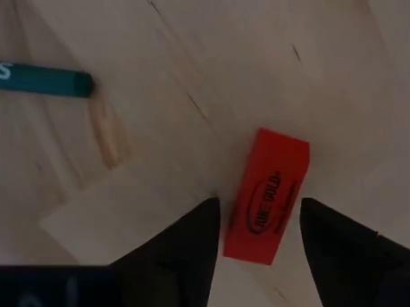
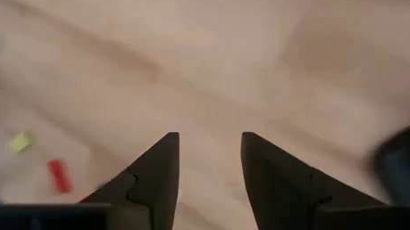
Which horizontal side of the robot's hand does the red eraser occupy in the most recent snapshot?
left
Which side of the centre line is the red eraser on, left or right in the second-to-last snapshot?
right
